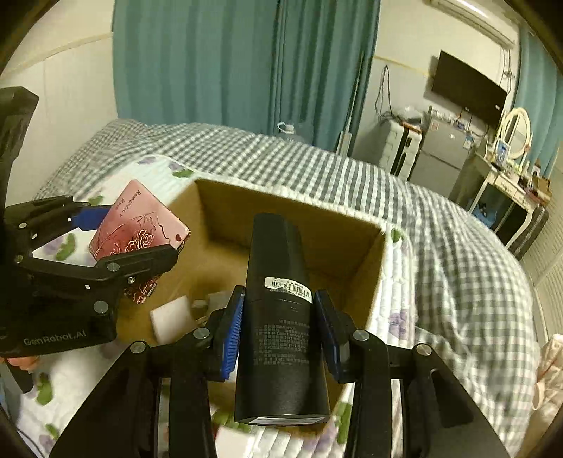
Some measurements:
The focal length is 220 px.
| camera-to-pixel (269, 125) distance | 212.0 cm |
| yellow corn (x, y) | Not in this picture |
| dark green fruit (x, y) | Not in view |
